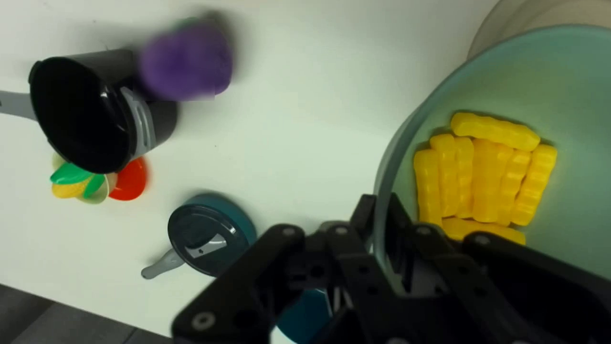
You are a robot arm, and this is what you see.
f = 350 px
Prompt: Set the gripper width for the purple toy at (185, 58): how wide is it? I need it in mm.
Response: 81 millimetres

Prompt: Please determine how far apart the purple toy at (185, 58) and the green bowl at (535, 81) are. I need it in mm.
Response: 256 millimetres

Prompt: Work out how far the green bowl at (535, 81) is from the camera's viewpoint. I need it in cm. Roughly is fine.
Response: 17 centimetres

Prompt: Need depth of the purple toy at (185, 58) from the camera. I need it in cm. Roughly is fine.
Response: 30 centimetres

